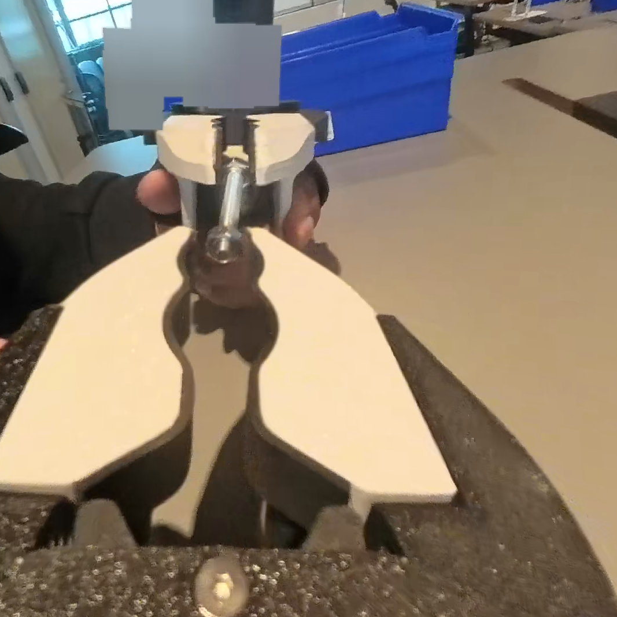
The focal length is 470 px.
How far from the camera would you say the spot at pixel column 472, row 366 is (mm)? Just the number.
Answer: 239
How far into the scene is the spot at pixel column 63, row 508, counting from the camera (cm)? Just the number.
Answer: 5.9
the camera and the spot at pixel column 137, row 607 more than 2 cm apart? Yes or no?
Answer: Yes.
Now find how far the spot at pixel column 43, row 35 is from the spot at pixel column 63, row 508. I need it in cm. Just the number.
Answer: 451.2
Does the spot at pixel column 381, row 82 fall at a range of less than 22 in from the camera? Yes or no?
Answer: Yes.
